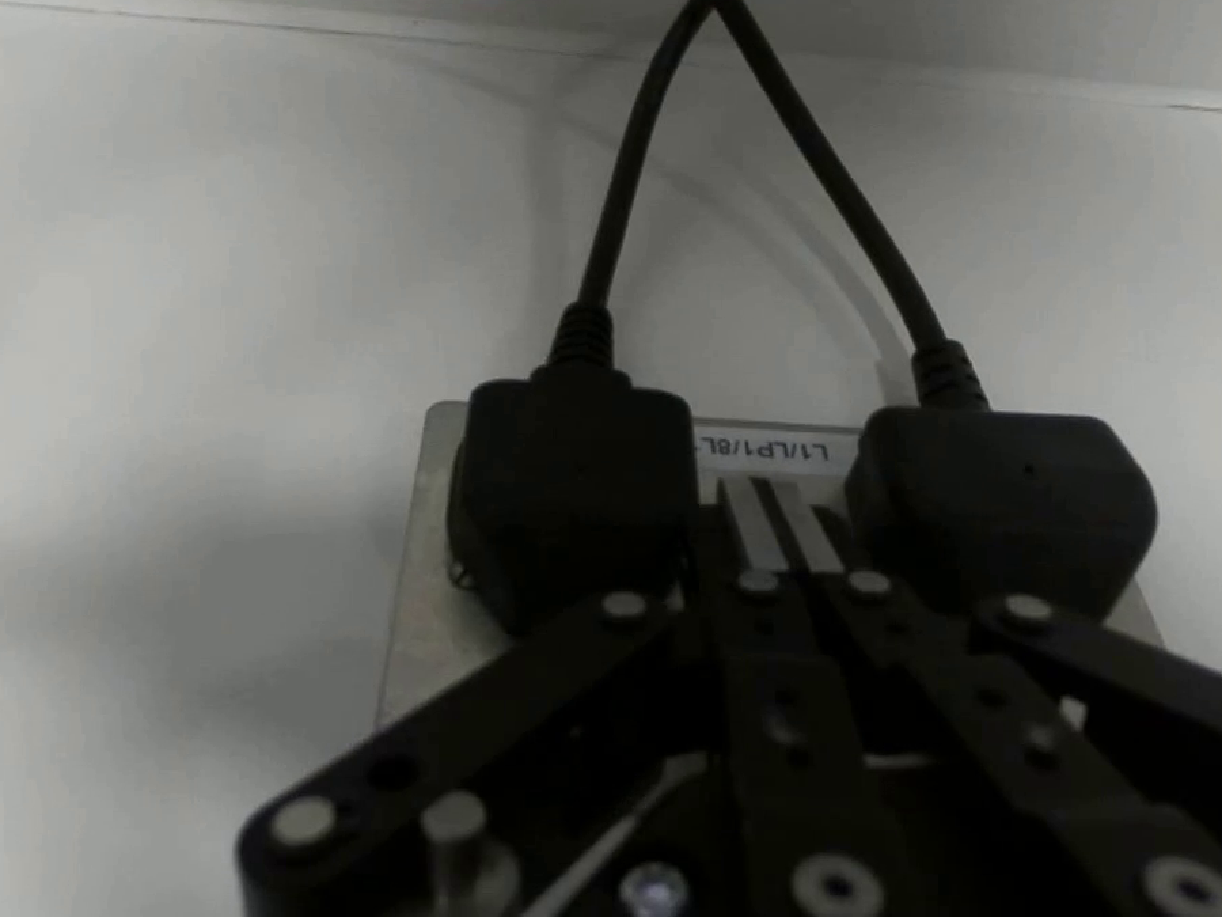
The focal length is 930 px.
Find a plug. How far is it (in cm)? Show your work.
Location: (575, 473)
Endpoints: (482, 384), (662, 594)
Span in the image = √((662 − 482)² + (594 − 384)²) = 277 px
Actual span ≈ 5.2 cm
Distance from the camera = focal length × actual span ÷ span in the image = 930 × 5.2 ÷ 277 = 17.5 cm
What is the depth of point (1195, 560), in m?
0.19
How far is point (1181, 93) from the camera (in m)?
0.32
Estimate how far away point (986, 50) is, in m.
0.31
